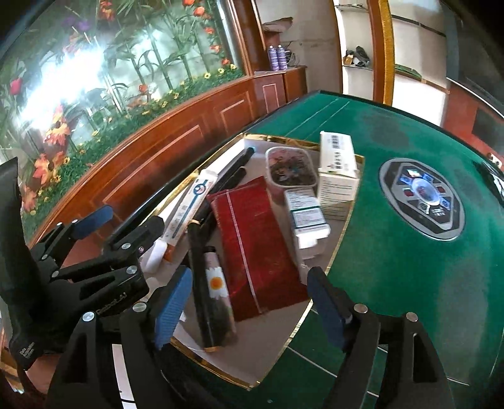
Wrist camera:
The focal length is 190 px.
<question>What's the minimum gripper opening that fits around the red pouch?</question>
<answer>0.070 metres</answer>
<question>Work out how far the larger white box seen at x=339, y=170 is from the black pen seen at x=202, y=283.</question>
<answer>0.182 metres</answer>
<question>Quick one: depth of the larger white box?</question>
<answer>0.181 metres</answer>
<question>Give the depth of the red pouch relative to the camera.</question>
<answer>0.201 metres</answer>
